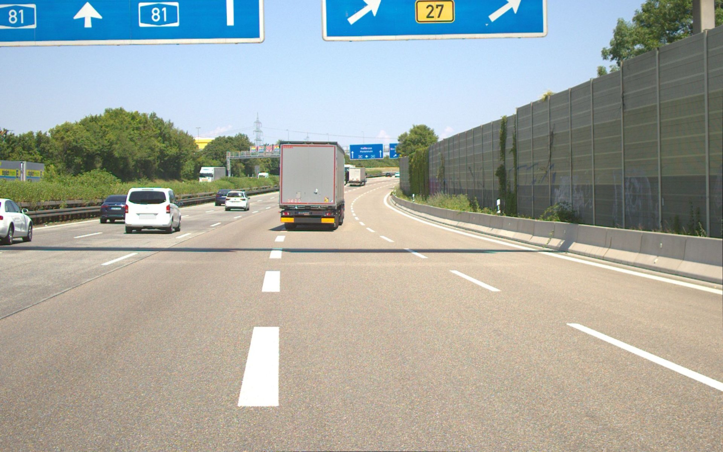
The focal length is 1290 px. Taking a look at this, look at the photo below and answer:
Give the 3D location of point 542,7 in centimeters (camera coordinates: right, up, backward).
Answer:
(488, 565, -3432)

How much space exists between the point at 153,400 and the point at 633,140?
3169 cm

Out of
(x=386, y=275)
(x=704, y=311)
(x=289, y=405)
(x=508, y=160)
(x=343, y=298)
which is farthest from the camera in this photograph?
(x=508, y=160)

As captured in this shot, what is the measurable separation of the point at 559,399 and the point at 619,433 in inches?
54.9

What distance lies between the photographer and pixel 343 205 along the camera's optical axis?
5646cm

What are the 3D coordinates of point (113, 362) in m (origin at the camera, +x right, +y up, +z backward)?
(-2.27, -1.29, -11.92)

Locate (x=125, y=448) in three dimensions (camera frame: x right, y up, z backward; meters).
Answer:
(-1.43, -1.38, -7.88)

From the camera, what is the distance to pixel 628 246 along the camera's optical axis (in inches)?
1304

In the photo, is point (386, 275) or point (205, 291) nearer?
point (205, 291)

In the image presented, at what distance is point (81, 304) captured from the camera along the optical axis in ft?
60.9

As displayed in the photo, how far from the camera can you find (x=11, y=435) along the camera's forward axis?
8280 mm

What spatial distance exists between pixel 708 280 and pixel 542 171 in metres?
31.2

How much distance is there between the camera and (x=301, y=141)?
2211 inches

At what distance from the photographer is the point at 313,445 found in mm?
8139

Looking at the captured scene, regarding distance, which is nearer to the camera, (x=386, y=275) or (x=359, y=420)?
(x=359, y=420)

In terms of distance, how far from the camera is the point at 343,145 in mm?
56103

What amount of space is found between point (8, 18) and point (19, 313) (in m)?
19.0

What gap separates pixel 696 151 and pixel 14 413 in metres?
27.2

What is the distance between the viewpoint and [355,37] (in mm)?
34203

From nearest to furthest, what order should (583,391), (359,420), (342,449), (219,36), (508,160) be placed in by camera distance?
(342,449) → (359,420) → (583,391) → (219,36) → (508,160)

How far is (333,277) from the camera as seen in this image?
24.6m

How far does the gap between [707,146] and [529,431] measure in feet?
83.8

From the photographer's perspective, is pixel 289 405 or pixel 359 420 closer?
pixel 359 420
